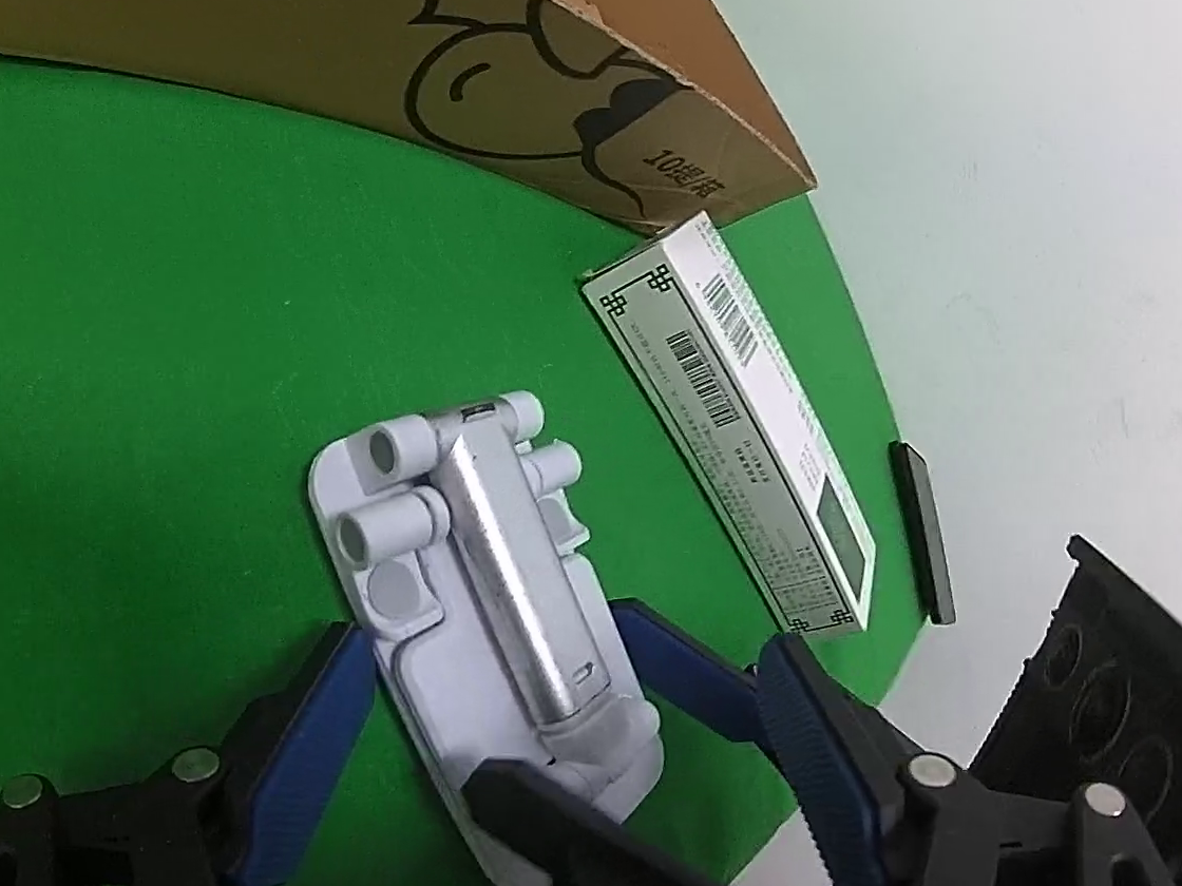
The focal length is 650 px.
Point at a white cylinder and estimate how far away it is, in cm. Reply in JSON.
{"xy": [400, 523], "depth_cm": 11.6}
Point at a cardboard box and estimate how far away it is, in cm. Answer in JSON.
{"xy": [681, 313], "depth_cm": 20.6}
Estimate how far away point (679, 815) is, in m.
0.176
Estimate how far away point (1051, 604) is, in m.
0.503
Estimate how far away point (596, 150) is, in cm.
19.1
